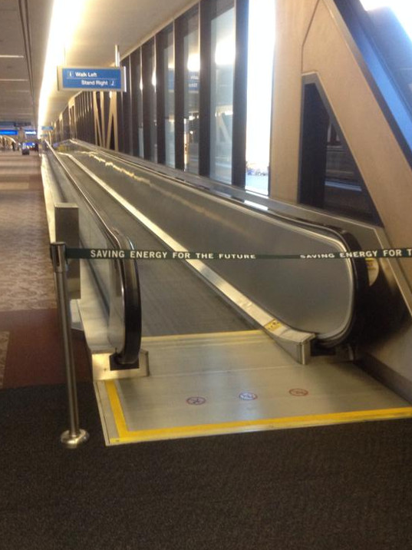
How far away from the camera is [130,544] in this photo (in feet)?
8.48

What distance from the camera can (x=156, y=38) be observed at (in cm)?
1695

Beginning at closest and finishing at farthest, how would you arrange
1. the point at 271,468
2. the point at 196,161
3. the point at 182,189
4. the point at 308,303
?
the point at 271,468 < the point at 308,303 < the point at 182,189 < the point at 196,161

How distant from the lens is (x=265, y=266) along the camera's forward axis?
589cm

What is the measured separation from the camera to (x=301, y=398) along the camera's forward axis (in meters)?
4.06

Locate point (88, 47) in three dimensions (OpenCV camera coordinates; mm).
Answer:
(-3324, -6425, 18246)

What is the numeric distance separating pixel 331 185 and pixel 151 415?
6697 mm

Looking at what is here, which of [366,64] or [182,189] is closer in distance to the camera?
[366,64]

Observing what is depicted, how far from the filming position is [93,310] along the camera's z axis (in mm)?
5556

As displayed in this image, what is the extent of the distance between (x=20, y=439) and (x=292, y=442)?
151cm

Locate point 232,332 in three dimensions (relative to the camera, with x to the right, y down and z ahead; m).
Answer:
(0.23, 0.49, 5.38)

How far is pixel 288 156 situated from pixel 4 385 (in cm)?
421

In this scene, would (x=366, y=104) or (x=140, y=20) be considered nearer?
(x=366, y=104)

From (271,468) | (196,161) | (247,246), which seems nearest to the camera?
(271,468)

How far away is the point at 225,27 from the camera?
466 inches

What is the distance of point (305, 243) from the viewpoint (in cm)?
480

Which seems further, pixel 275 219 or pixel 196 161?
pixel 196 161

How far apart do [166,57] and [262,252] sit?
41.3 feet

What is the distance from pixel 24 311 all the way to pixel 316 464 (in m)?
3.69

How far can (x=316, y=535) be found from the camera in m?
2.67

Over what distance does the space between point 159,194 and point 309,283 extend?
6.09 m

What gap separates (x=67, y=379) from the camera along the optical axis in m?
3.40

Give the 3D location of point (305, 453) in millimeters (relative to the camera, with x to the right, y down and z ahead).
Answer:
(532, 950, 3363)
